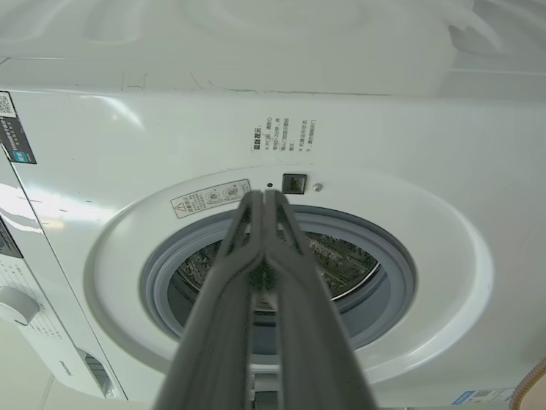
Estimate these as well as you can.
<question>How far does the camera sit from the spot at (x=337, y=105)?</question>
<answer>It's 260 mm away.</answer>
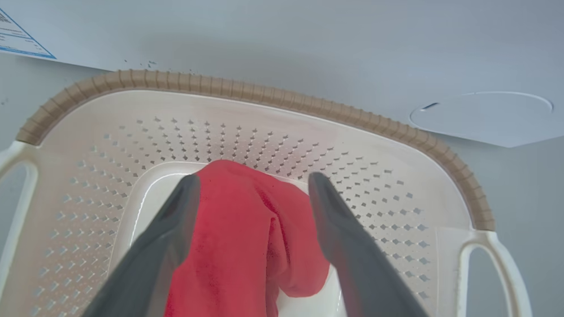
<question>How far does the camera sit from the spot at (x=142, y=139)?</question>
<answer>It's 235 mm away.</answer>
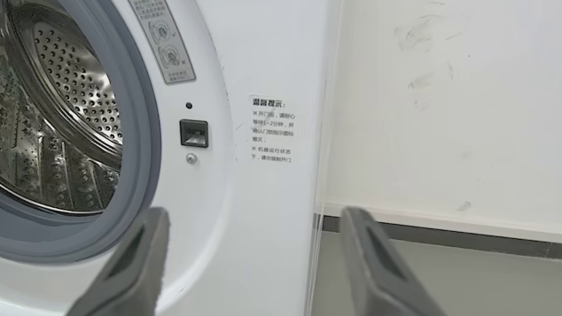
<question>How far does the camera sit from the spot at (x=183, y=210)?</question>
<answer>It's 377 mm away.</answer>
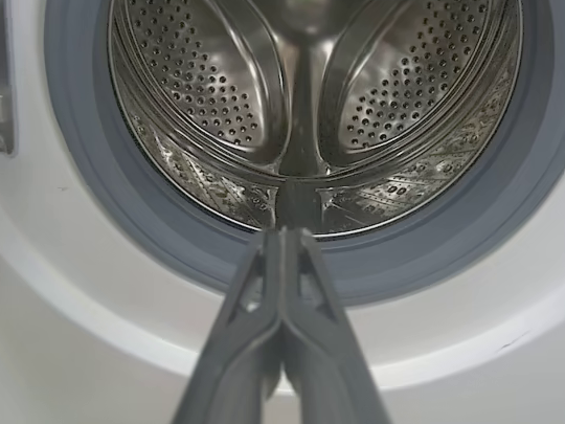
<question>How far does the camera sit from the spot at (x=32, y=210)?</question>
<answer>It's 374 mm away.</answer>
